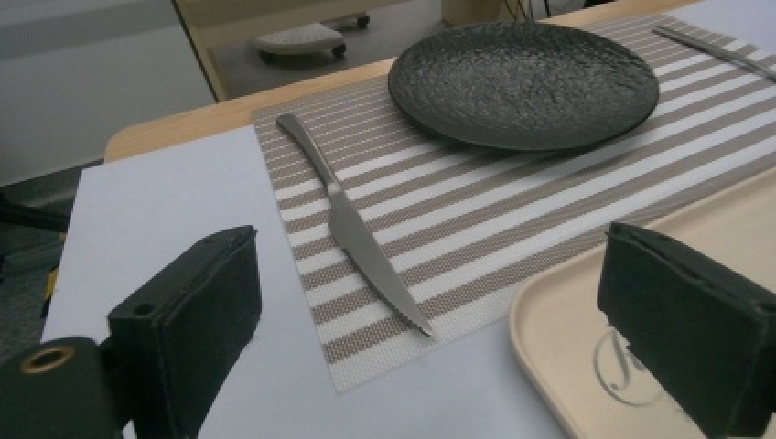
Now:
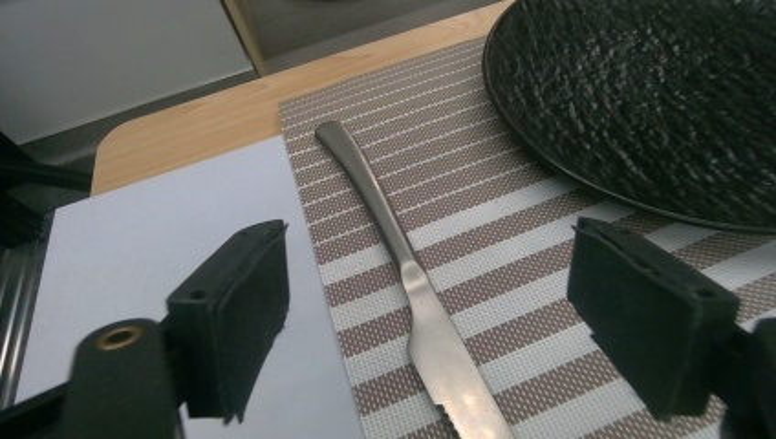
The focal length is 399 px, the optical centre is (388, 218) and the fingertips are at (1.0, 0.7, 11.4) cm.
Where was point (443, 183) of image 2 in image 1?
[360, 146]
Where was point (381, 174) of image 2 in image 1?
[320, 143]
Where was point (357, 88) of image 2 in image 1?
[308, 100]
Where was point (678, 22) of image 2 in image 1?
[505, 44]
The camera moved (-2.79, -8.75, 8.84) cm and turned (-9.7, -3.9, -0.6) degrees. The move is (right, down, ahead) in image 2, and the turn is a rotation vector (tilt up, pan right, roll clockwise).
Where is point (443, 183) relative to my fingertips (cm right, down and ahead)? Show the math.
Match in image 1: (360, 146)
Lens distortion: small
With the camera's turn undone = (360, 146) rotated by (9.7, 3.9, 0.6) degrees = (388, 73)
Parallax in y = 73 − 183 = -110 px
Pixels from centre = 73 − 218 = -145 px
Depth = (focal length × move down − pixels from centre × move ahead) / parallax = (399 × (-8.75) − (-145) × 8.84) / (-110) = (-3491.25 − (-1281.8)) / (-110) = -2209.45 / (-110) = 20.1 cm
Right of the camera = (x − centre x) × depth / focal length = (443 − 388) × 20.1 / 399 = 2.8 cm
Down from the camera = (y − centre y) × depth / focal length = (183 − 218) × 20.1 / 399 = -1.8 cm
From the fingertips = (right, down, depth) − fingertips = (2.8, -1.8, 20.1) − (1.0, 0.7, 11.4) = (1.8, -2.5, 8.7) cm
Between the fingers? no
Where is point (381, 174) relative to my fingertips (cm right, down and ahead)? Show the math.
Match in image 1: (320, 143)
Lens distortion: small
With the camera's turn undone = (320, 143) rotated by (9.7, 3.9, 0.6) degrees = (346, 70)
Parallax in y = 70 − 174 = -104 px
Pixels from centre = 70 − 218 = -148 px
Depth = (focal length × move down − pixels from centre × move ahead) / parallax = (399 × (-8.75) − (-148) × 8.84) / (-104) = (-3491.25 − (-1308.32)) / (-104) = -2182.93 / (-104) = 21.0 cm
Right of the camera = (x − centre x) × depth / focal length = (381 − 388) × 21.0 / 399 = -0.4 cm
Down from the camera = (y − centre y) × depth / focal length = (174 − 218) × 21.0 / 399 = -2.3 cm
From the fingertips = (right, down, depth) − fingertips = (-0.4, -2.3, 21.0) − (1.0, 0.7, 11.4) = (-1.4, -3.0, 9.6) cm
Between the fingers? no
